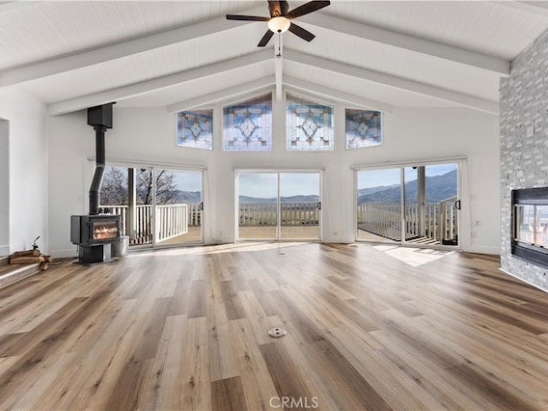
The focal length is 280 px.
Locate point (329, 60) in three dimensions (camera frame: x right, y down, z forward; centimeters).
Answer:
(105, -271, 523)

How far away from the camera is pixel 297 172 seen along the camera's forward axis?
23.3 ft

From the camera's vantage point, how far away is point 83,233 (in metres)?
4.76

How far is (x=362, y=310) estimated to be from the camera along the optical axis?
100 inches

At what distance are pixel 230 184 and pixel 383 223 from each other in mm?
3955

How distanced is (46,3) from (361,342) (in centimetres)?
454

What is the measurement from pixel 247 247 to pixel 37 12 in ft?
15.8

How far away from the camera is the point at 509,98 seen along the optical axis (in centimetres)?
383

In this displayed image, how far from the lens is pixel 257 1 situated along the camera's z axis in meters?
4.09

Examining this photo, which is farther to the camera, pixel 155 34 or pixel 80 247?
pixel 80 247

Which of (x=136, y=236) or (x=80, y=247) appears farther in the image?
(x=136, y=236)

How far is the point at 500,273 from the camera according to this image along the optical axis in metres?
3.80

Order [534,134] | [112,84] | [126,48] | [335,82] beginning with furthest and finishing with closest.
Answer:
[335,82], [112,84], [126,48], [534,134]

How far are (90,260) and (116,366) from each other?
3.69m

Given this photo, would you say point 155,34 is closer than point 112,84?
Yes

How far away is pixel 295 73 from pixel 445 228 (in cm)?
479

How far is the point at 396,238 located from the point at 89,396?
6.44 m

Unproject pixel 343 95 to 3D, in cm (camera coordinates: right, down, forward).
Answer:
(162, -253, 641)

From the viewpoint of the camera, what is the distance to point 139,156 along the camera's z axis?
6.04 m

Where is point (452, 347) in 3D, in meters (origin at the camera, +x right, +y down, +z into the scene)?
(1.21, 0.96, 1.86)

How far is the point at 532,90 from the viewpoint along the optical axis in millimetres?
3350

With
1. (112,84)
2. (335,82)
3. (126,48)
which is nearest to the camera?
(126,48)

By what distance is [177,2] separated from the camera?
361cm
